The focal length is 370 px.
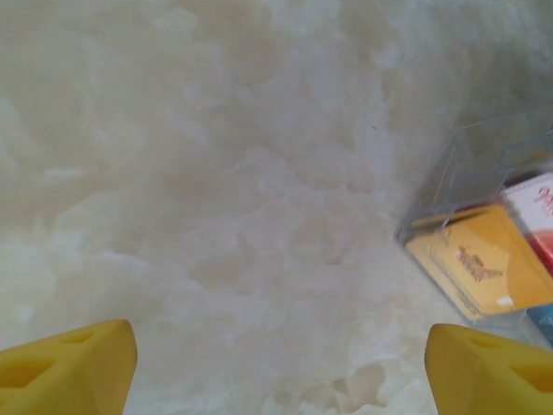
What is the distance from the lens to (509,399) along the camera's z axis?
6.2 cm

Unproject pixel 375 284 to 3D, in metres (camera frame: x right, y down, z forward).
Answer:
(0.060, 0.046, 0.222)

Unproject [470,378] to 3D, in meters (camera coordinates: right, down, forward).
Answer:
(0.040, 0.035, 0.075)

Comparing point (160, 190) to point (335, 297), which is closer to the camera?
point (160, 190)

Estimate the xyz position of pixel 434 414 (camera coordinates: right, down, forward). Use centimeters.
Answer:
(10.5, 13.8, 24.2)

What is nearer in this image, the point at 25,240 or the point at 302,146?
the point at 25,240

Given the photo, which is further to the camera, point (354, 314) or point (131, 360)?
point (354, 314)

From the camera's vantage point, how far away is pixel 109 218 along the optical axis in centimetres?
15.4

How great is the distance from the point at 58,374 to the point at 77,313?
3.63 inches

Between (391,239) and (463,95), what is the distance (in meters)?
0.130

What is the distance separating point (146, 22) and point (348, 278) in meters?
0.167

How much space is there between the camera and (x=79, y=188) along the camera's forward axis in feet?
0.490

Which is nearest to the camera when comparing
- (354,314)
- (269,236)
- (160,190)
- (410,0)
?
(160,190)

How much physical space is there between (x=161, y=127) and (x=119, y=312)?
0.269 feet

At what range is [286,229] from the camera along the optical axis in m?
0.194

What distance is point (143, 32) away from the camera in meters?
0.164

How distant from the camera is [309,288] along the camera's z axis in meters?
0.200

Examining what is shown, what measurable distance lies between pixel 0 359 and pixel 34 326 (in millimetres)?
81

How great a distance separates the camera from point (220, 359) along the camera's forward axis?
6.88 inches

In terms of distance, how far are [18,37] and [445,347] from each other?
180 millimetres

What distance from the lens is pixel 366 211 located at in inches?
8.71

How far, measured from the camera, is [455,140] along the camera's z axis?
26.4 cm

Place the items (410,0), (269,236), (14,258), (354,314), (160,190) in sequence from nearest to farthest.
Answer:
(14,258)
(160,190)
(269,236)
(354,314)
(410,0)
